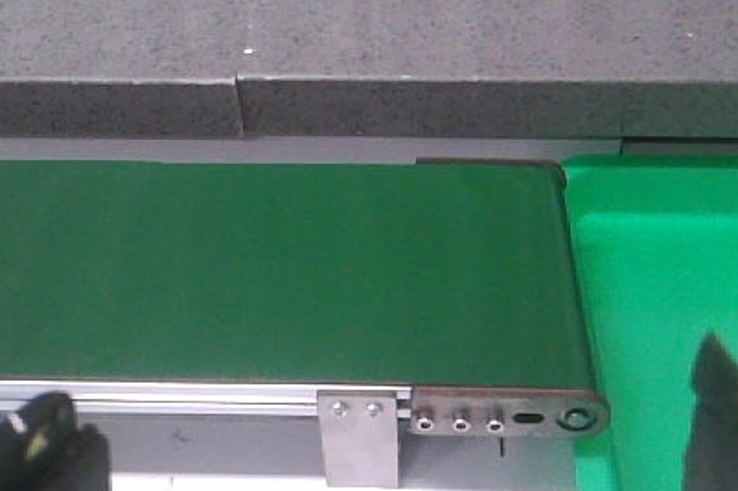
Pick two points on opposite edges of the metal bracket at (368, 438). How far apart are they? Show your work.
True span ≈ 3.4 cm
Opposite edges: (321, 438), (398, 438)
Span in pixels = 398 - 321 = 77 px
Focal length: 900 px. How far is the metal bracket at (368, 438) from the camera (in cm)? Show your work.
Distance = focal length * true span / span in pixels = 900 * 3.4 / 77 = 39.7 cm
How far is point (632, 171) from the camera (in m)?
0.538
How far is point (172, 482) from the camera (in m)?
0.424
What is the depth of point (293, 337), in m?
0.397
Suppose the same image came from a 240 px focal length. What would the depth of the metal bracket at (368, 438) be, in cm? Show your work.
Distance = focal length * true span / span in pixels = 240 * 3.4 / 77 = 10.6 cm
